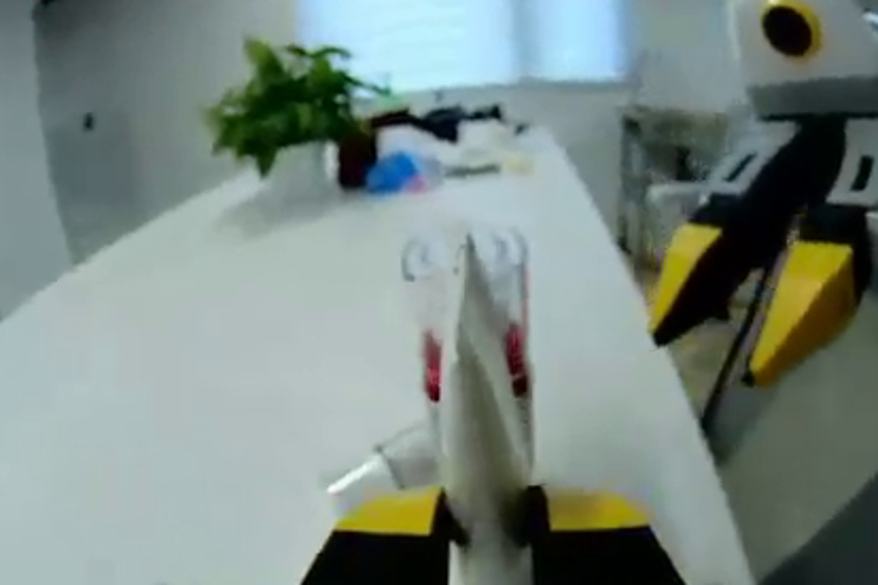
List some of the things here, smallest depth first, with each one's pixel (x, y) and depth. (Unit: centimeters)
clear plastic cup: [406, 461], 24.0 cm
green potted plant: [295, 100], 82.3 cm
blue plastic bag: [395, 172], 86.7 cm

